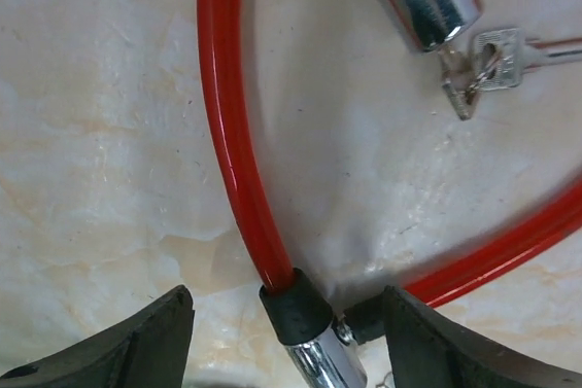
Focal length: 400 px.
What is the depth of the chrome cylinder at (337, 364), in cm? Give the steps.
True span ~ 2.3 cm
Edges: (305, 381), (355, 356)
Span in the image = sqrt((355 - 305)**2 + (381 - 356)**2) = 56 px
Distance = focal length * true span / span in the image = 400 * 2.3 / 56 = 16.4 cm
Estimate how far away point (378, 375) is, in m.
0.191
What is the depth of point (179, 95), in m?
0.137
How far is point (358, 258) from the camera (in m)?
0.164
